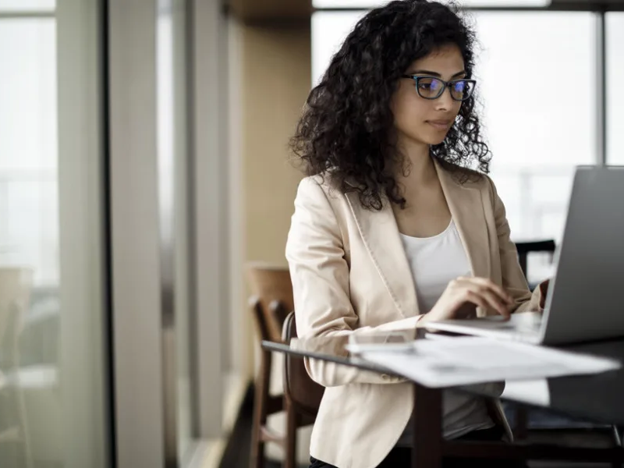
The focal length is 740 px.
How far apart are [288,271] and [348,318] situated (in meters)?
1.55

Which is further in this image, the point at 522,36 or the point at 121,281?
the point at 522,36

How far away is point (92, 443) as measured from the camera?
2.15m

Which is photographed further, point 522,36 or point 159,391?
point 522,36

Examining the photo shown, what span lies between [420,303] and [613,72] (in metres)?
4.49

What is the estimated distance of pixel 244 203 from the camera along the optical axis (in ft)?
16.6

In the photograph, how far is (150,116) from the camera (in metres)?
2.25

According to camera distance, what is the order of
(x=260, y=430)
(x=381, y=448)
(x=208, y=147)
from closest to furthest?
(x=381, y=448)
(x=260, y=430)
(x=208, y=147)

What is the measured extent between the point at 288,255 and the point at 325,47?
3947mm

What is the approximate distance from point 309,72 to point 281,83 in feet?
0.68

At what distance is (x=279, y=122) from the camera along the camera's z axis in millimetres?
5021

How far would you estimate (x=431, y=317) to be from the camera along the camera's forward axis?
4.19ft

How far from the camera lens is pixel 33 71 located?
5.75 feet

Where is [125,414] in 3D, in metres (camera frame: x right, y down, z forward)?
(-0.57, 0.56, 2.26)

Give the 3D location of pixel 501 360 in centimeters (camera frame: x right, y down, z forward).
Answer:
(25, 17, 97)

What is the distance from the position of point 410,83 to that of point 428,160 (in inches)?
8.0

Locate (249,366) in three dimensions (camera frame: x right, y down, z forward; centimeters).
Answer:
(-42, 90, 496)

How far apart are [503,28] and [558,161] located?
1.05 metres

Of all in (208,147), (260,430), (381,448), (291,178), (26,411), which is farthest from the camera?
(291,178)

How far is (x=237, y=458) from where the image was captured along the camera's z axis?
360cm

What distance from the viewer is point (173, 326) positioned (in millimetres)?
2458

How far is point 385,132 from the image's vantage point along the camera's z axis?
67.1 inches

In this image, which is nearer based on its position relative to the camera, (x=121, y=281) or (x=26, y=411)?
(x=26, y=411)
